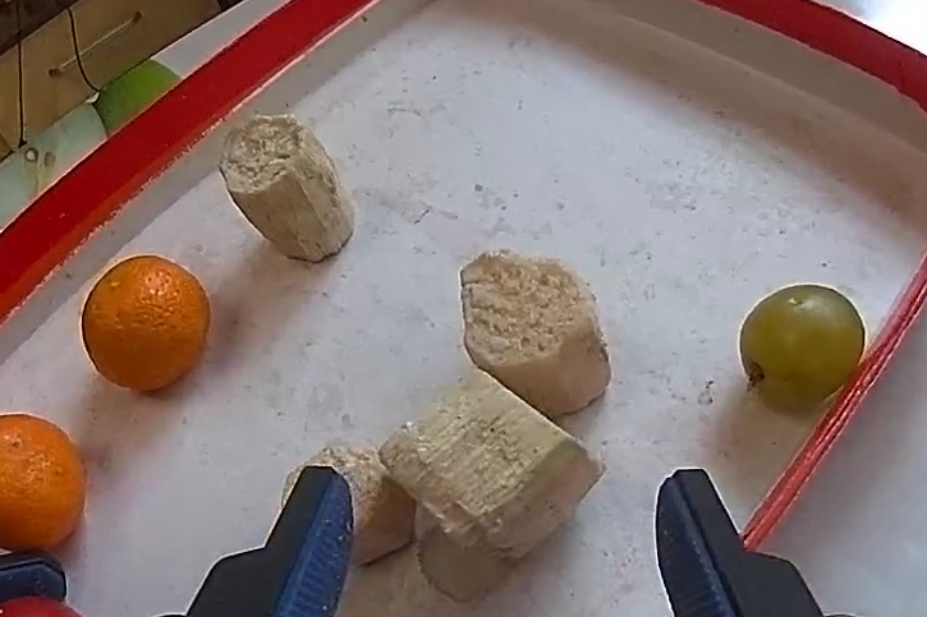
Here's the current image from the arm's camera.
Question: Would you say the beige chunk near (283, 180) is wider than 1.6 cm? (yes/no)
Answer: Yes

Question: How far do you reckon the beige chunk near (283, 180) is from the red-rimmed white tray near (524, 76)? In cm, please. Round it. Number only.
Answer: 9

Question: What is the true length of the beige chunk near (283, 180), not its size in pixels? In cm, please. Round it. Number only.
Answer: 4

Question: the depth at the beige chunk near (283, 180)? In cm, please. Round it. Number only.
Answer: 19

